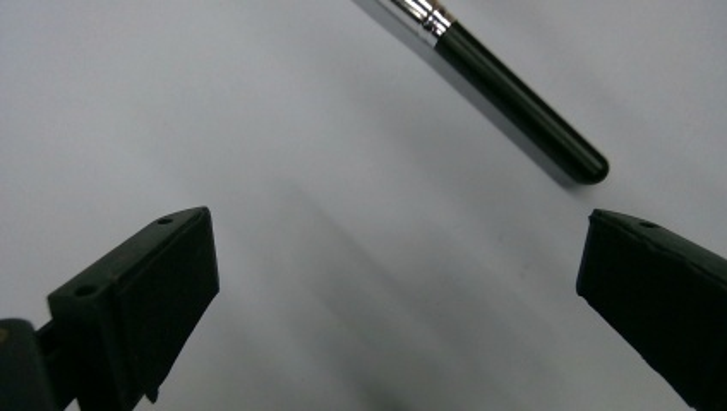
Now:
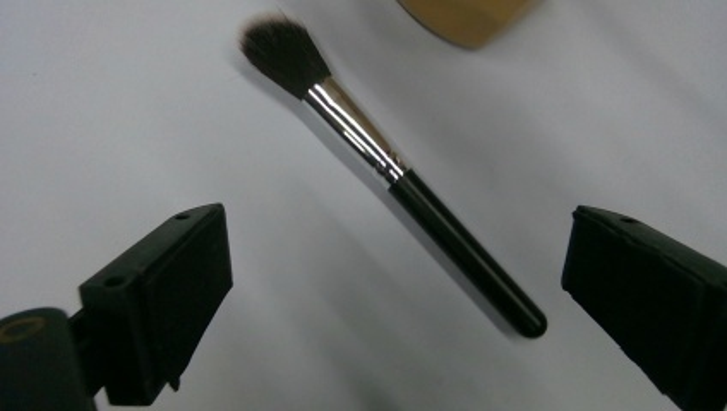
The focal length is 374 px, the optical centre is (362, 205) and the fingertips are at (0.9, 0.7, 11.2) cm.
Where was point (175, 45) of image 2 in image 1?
out of view
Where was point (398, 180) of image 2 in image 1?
[445, 32]
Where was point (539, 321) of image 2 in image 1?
[600, 164]
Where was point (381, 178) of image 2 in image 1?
[427, 35]
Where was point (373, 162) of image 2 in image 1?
[417, 19]
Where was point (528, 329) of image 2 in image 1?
[588, 173]
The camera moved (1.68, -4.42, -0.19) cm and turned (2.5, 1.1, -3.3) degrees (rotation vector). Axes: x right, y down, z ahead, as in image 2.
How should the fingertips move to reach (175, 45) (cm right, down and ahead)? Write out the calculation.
Match in image 1: out of view, so can't triangulate
Depth by eye ≈ 14.7 cm
Right of the camera = (x - centre x) × depth / focal length = (175 - 362) × 14.7 / 374 = -7.4 cm
Down from the camera = (y - centre y) × depth / focal length = (45 - 205) × 14.7 / 374 = -6.3 cm
Offset = (right, down, depth) - fingertips = (-7.4, -6.3, 14.7) - (0.9, 0.7, 11.2) = (-8.3, -7.0, 3.5) cm
Between the fingers? no
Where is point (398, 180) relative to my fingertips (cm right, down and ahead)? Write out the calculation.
Match in image 1: (445, 32)
Lens distortion: small
With the camera's turn undone = (445, 32) rotated by (-2.5, -1.1, 3.3) degrees = (445, 57)
Disparity in y = 57 - 180 = -123 px
Pixels from centre = 57 - 205 = -148 px
Depth = (focal length × move down - pixels from centre × move ahead) / disparity = (374 × (-4.42) - (-148) × (-0.19)) / (-123) = (-1653.08 - 28.12) / (-123) = -1681.2 / (-123) = 13.7 cm
Right of the camera = (x - centre x) × depth / focal length = (398 - 362) × 13.7 / 374 = 1.3 cm
Down from the camera = (y - centre y) × depth / focal length = (180 - 205) × 13.7 / 374 = -0.9 cm
Offset = (right, down, depth) - fingertips = (1.3, -0.9, 13.7) - (0.9, 0.7, 11.2) = (0.4, -1.6, 2.5) cm
Between the fingers? no
